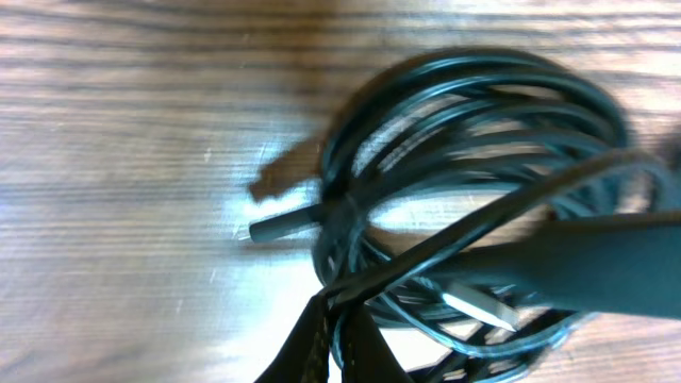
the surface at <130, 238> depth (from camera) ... 0.126 metres
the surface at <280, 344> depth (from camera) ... 0.167 metres
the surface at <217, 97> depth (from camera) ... 0.099 metres
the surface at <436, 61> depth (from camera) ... 0.096 metres
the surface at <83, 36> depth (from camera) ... 0.088 metres
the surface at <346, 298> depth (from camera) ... 0.089 metres
